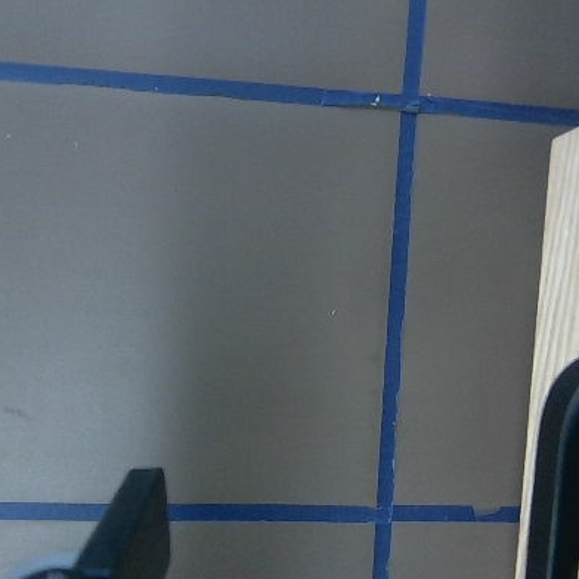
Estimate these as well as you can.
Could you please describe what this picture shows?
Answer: The picture shows a grey surface marked with a grid of blue tape, with a pale wooden object at the right edge and dark gripper parts at the bottom left and lower right.
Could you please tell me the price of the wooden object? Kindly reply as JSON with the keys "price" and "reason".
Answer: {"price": null, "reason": "The price can't be told from the photo."}
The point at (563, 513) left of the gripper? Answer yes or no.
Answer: No.
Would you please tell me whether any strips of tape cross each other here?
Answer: Yes, they do.
